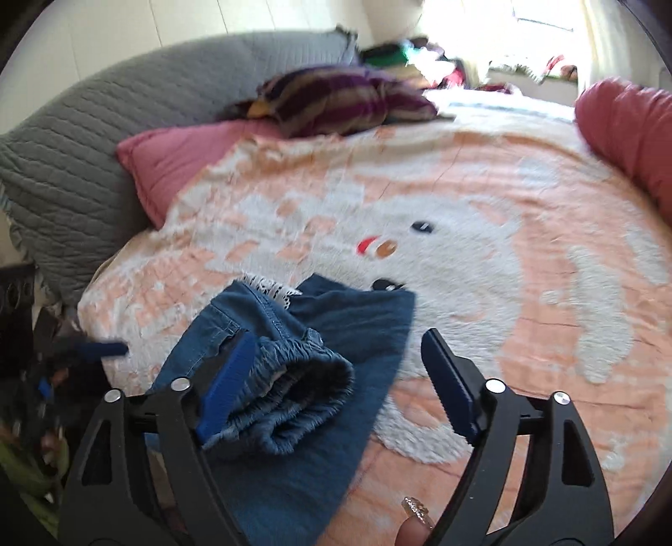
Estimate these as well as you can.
- For this image, is the surface at (407,345) less than 3 in away from the camera?
- no
- For this image, is the surface at (271,153) less than 40 in away from the camera?
- yes
- For this image, is the surface at (492,86) less than 40 in away from the camera?
- no
